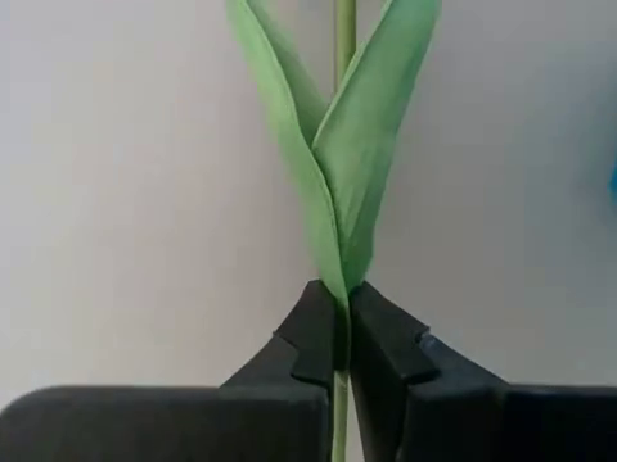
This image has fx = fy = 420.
Pixel (460, 207) is how far from the camera? Answer: approximately 0.136 meters
Tell me the distance between the camera and pixel (163, 86). Answer: approximately 0.138 meters
I want to know how far pixel (75, 34) is from the camera. Answer: approximately 0.138 meters
